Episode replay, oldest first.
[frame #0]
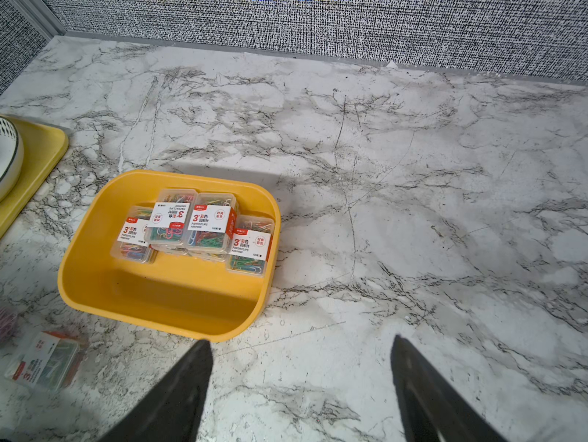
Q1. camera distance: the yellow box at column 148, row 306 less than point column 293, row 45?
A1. yes

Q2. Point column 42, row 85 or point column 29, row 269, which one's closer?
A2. point column 29, row 269

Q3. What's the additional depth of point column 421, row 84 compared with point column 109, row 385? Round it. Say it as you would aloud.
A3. eleven centimetres

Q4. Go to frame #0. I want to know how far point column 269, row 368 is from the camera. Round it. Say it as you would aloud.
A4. twenty-nine centimetres

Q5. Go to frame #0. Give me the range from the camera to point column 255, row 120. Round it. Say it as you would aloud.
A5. forty-three centimetres

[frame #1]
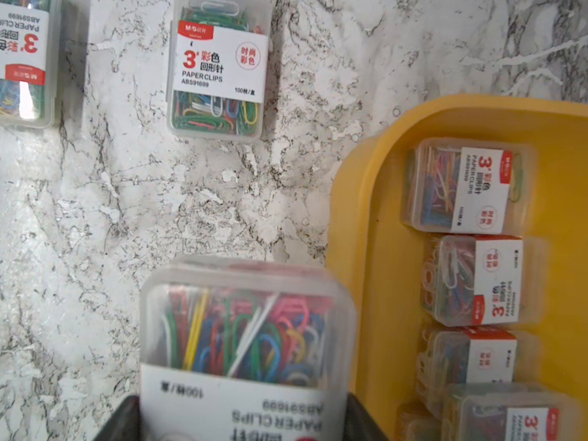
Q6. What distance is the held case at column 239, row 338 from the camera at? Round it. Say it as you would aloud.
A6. eight centimetres

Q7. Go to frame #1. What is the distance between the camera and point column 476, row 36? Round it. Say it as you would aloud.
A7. twenty-five centimetres

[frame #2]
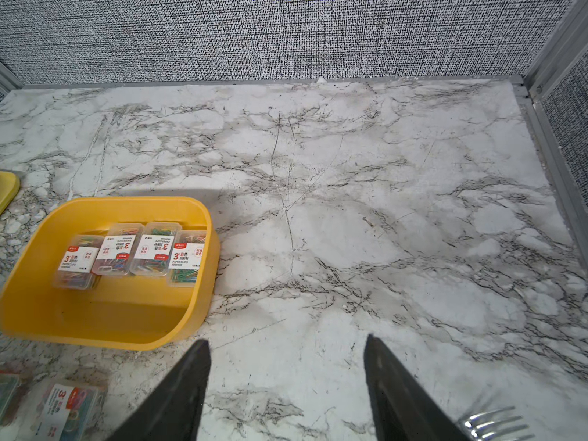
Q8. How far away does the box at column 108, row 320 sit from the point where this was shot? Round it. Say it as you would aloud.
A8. thirty-two centimetres

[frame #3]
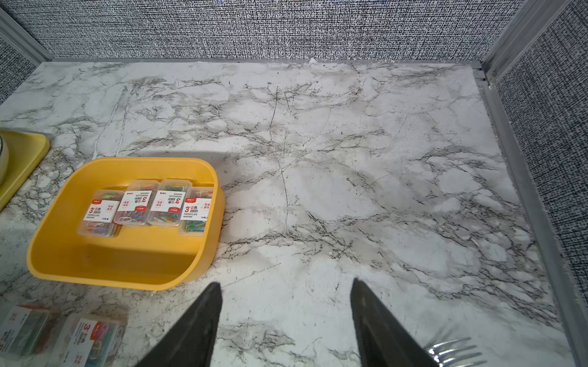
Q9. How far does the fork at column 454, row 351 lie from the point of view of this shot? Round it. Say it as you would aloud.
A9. twenty-three centimetres

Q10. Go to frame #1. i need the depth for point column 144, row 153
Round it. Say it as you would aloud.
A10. twenty centimetres

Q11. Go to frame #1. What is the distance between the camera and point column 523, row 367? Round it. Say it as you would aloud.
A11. twenty-four centimetres

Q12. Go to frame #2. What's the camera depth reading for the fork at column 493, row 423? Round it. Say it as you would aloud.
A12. twenty-four centimetres

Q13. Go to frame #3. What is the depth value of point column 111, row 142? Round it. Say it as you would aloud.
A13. forty-three centimetres

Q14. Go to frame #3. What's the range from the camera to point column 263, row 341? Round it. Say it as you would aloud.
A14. twenty-five centimetres

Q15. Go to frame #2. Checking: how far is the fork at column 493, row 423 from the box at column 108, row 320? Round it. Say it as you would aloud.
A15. forty-four centimetres

